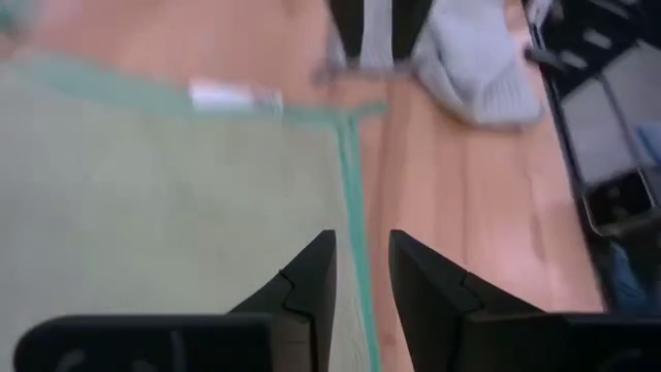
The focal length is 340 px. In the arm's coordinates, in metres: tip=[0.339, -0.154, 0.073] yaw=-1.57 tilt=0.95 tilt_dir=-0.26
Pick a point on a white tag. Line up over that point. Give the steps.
White tag: pixel (217, 96)
Spot straight below the gripper: (299, 303)
Offset right in the picture ≈ -0.065 m
Offset up in the picture ≈ 0.134 m
Picture right, in the arm's axes = (cos(yaw), sin(yaw)) = (cos(-1.57), sin(-1.57)) = (0.001, -1.000)
Picture up, in the arm's axes = (-sin(yaw), cos(yaw)) = (1.000, 0.001)
Move = offset right × picture right + offset up × picture up = -0.065 × (0.001, -1.000) + 0.134 × (1.000, 0.001) = (0.134, 0.065) m
New position = tip + move = (0.339, -0.154) + (0.134, 0.065) = (0.473, -0.089) m
Length of the move = √(0.134² + 0.065²) = 0.149 m
Lined up before moving (within 0.02 m)? 0.149 ≥ 0.02, so no
